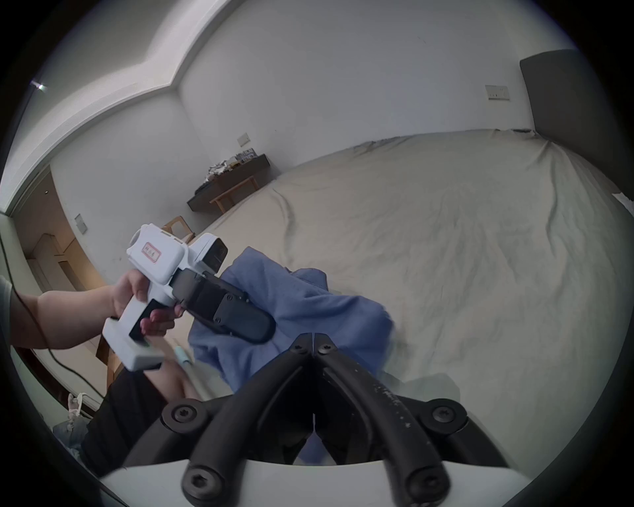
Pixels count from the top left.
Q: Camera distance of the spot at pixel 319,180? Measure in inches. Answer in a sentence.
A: The spot at pixel 319,180 lies at roughly 29.4 in from the camera.
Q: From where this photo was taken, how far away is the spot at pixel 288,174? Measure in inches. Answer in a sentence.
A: Relative to the camera, the spot at pixel 288,174 sits at a depth of 52.1 in.
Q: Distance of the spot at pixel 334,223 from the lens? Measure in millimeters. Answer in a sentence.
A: The estimated depth of the spot at pixel 334,223 from the camera is 376 mm.
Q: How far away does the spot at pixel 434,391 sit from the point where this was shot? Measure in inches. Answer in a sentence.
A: In camera coordinates, the spot at pixel 434,391 has a depth of 4.0 in.
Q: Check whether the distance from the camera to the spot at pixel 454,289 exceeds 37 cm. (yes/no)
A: no
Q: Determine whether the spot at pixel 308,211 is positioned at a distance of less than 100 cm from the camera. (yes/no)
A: yes
